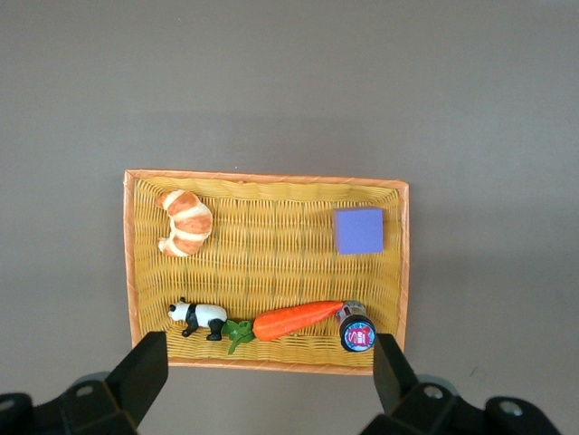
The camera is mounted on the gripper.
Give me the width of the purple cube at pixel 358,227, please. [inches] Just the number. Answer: 2.6
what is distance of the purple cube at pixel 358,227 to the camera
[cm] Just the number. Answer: 47.9
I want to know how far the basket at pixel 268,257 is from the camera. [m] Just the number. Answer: 0.548
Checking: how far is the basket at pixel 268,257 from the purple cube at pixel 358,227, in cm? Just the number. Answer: 15.4
